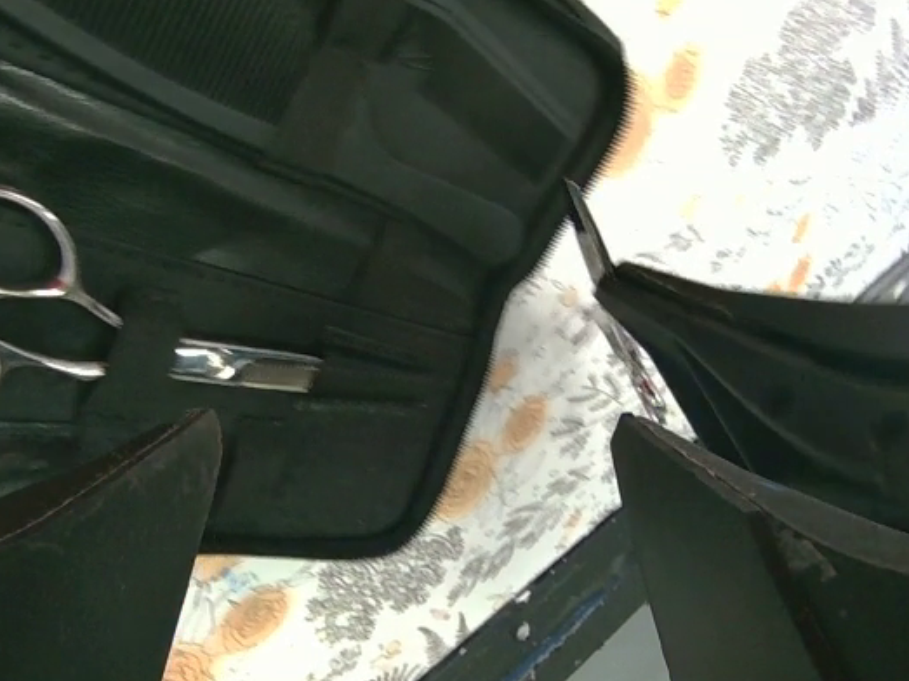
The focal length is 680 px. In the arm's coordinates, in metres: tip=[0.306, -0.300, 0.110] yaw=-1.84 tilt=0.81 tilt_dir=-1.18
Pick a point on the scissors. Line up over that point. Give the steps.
Scissors: at (205, 362)
Where the gripper would land: (247, 320)
Error right in the image ≈ -0.016 m
Error up in the image ≈ -0.006 m
Image right, in the arm's axes = (cos(yaw), sin(yaw)) = (cos(-1.84), sin(-1.84)) = (-0.266, -0.964)
Image up, in the arm's axes = (-sin(yaw), cos(yaw)) = (0.964, -0.266)
Move = error right × image right + error up × image up = -0.016 × (-0.266, -0.964) + (-0.006) × (0.964, -0.266) = (-0.002, 0.017) m
New position = tip + move = (0.306, -0.300) + (-0.002, 0.017) = (0.304, -0.283) m
Length of the move = √((-0.002)² + 0.017²) = 0.017 m
Lined up to begin with (within 0.02 m)? 0.017 < 0.02, so yes
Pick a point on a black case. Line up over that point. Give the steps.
Black case: at (303, 136)
Where the gripper would land: (247, 320)
Error right in the image ≈ 0.018 m
Error up in the image ≈ 0.054 m
Image right, in the arm's axes = (cos(yaw), sin(yaw)) = (cos(-1.84), sin(-1.84)) = (-0.266, -0.964)
Image up, in the arm's axes = (-sin(yaw), cos(yaw)) = (0.964, -0.266)
Move = error right × image right + error up × image up = 0.018 × (-0.266, -0.964) + 0.054 × (0.964, -0.266) = (0.047, -0.032) m
New position = tip + move = (0.306, -0.300) + (0.047, -0.032) = (0.353, -0.332) m
Length of the move = √(0.047² + (-0.032)²) = 0.057 m
Lined up to begin with (within 0.02 m)? 0.057 ≥ 0.02, so no
